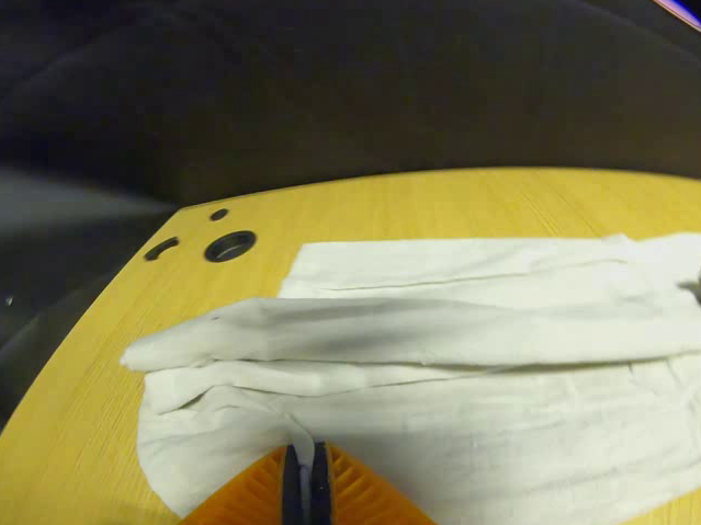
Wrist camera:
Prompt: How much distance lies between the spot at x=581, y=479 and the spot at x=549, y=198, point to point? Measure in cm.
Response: 26.1 centimeters

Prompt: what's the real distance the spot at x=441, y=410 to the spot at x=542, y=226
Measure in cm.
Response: 18.8 centimeters

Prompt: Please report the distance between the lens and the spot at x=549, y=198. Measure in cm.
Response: 28.1 centimeters

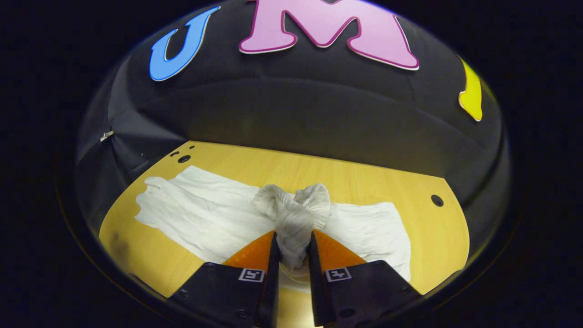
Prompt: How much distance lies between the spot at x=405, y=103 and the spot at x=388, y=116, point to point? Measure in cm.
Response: 7.6 centimeters

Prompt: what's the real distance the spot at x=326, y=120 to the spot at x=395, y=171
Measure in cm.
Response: 35.3 centimeters

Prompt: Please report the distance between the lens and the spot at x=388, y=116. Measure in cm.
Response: 31.8 centimeters

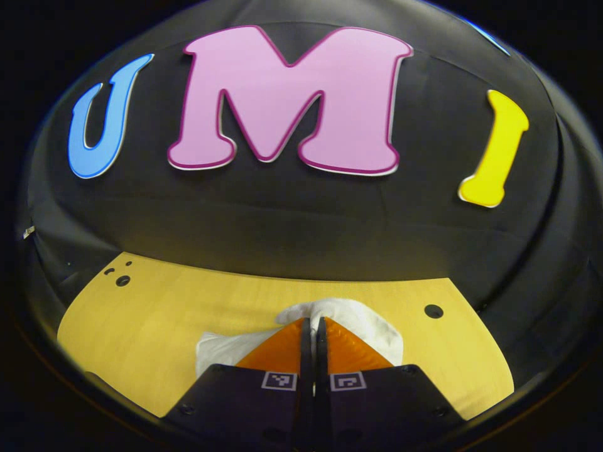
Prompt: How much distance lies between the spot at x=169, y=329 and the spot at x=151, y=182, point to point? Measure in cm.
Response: 34.0 centimeters

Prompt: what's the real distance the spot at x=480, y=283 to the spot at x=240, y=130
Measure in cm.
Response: 83.7 centimeters

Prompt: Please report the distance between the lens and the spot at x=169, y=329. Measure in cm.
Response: 30.3 centimeters

